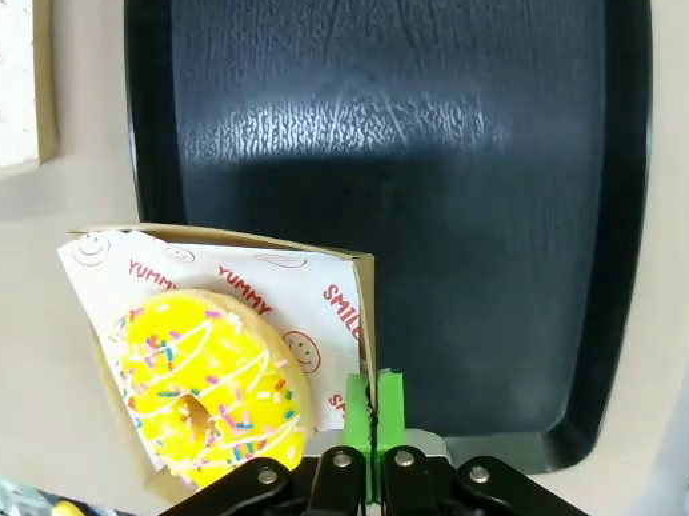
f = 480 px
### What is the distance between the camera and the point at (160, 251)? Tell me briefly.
The camera sees the point at (160, 251) at a depth of 16.4 centimetres.

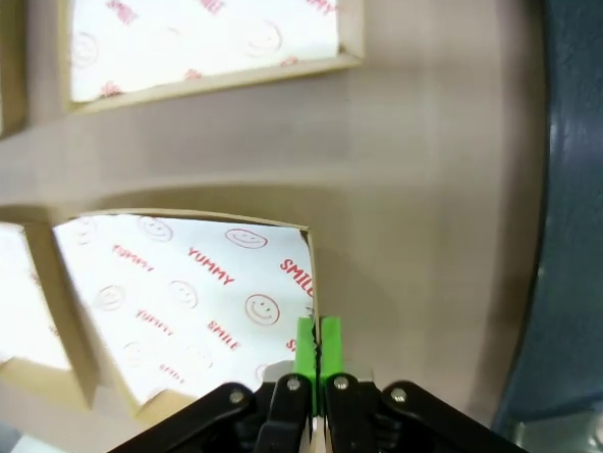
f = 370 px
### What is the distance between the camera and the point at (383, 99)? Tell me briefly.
The camera sees the point at (383, 99) at a depth of 14.9 centimetres.

